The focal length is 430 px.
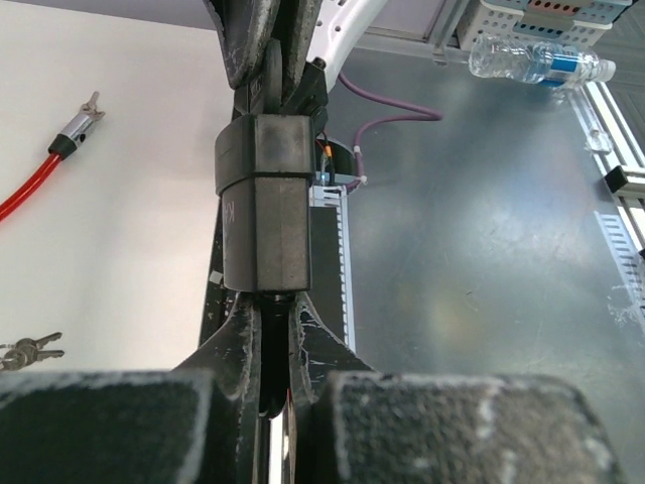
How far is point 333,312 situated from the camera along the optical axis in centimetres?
43.7

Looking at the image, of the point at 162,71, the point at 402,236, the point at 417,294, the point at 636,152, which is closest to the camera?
the point at 417,294

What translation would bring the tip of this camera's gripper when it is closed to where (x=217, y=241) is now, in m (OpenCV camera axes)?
(-0.098, -0.019, 0.311)

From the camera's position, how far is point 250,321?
0.107 meters

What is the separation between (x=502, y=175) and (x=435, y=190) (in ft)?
0.343

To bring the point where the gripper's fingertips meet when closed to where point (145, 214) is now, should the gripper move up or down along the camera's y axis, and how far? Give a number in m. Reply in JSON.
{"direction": "up", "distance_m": 0.048}

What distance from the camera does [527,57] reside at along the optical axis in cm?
67.1

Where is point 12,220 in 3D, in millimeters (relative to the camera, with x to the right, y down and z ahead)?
(-318, -22, 416)

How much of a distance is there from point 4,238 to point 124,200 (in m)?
0.121

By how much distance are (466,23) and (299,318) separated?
71.7 centimetres

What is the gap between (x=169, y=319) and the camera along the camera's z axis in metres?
0.402

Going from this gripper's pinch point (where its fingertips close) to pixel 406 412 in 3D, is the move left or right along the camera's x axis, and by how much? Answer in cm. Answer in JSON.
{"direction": "right", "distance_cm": 2.2}

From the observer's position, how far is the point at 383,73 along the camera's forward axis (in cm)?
66.2

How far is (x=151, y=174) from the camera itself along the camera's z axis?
0.481 meters

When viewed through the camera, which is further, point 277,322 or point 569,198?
point 569,198

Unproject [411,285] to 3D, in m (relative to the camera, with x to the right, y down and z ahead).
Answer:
(0.094, 0.047, 0.475)

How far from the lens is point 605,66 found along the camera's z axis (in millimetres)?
698

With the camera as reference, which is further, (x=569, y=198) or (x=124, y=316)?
(x=569, y=198)

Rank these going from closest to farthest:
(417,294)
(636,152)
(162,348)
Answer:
(162,348) < (417,294) < (636,152)

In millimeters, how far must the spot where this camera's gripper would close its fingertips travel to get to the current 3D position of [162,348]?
284

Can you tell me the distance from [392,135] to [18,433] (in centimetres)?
59.5

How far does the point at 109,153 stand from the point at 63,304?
0.615 feet

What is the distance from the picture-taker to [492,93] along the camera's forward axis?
68.5cm

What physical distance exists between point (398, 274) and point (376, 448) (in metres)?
0.455

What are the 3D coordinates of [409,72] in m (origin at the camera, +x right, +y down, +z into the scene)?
(0.131, -0.259, 0.674)

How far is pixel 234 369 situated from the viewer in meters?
0.078
